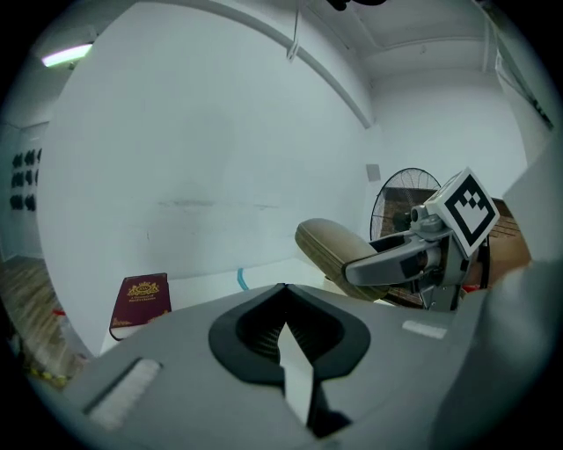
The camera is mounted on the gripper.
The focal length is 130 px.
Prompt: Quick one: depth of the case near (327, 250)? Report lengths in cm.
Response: 16.4 centimetres

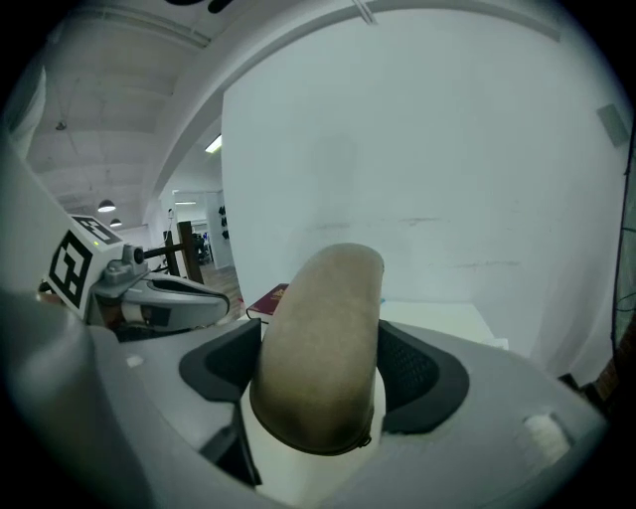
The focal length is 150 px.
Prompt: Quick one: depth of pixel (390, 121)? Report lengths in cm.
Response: 35.9 centimetres

